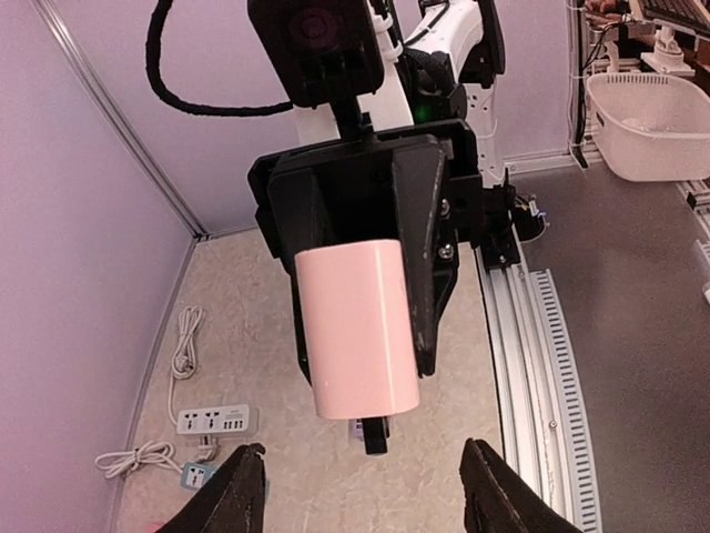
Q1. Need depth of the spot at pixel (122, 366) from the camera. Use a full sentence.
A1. The camera sees the spot at pixel (122, 366) at a depth of 73.2 cm.

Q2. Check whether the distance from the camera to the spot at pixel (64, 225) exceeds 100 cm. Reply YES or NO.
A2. NO

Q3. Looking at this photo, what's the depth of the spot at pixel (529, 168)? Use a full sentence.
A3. Looking through the camera, the spot at pixel (529, 168) is about 82.1 cm away.

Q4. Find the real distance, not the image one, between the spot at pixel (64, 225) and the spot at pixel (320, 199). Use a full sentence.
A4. As the crow flies, the spot at pixel (64, 225) to the spot at pixel (320, 199) is 75.4 cm.

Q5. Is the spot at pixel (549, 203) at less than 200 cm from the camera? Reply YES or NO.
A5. YES

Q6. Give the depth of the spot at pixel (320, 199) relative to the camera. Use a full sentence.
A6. The camera is separated from the spot at pixel (320, 199) by 15.1 cm.

